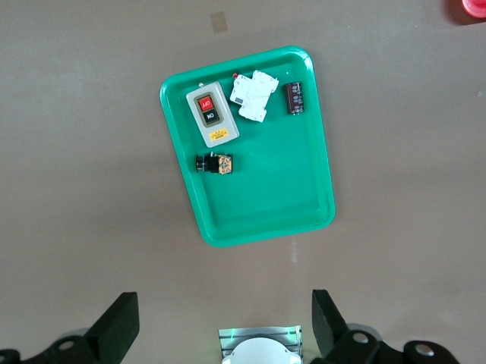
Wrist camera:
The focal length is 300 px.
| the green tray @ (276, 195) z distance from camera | 571 millimeters |
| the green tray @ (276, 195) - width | 257 millimeters |
